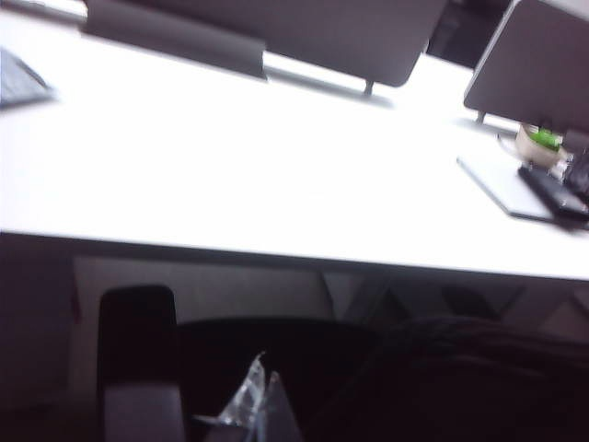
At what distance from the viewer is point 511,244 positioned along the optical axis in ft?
2.289

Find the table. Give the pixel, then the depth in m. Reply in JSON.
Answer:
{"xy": [230, 166], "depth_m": 0.595}

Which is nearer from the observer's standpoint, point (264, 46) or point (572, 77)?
point (264, 46)

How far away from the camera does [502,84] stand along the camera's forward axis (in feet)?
4.236

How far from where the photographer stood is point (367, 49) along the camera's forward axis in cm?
110.8

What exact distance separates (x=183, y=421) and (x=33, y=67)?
0.559m

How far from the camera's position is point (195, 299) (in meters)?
1.356

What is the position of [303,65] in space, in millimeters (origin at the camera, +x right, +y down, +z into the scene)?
(3, -422, 1129)

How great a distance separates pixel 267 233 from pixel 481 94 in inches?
42.58

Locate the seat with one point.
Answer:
(275, 350)

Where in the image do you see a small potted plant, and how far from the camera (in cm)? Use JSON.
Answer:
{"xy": [538, 144], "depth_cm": 113.7}

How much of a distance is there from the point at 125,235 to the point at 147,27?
0.669 meters

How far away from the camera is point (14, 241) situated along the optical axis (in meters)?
0.381

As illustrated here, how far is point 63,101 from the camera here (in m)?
0.582

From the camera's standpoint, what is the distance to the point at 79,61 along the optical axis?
70.3 centimetres

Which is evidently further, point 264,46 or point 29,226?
point 264,46

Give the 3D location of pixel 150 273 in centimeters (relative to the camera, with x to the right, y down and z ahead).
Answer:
(-50.1, 16.8, 138.2)

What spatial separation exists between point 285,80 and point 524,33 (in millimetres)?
729

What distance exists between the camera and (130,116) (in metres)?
0.610
